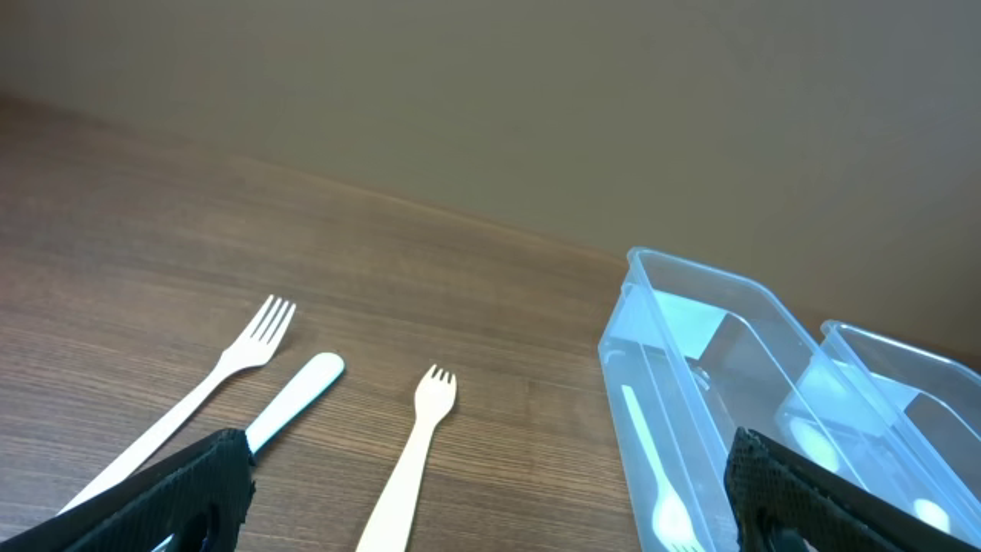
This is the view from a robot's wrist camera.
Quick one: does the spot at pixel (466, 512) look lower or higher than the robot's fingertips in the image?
lower
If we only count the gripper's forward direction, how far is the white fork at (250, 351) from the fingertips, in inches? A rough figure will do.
8 inches
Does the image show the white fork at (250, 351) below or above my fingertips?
above
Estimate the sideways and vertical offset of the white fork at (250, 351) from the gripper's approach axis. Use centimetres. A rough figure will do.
left 16 centimetres, then down 12 centimetres
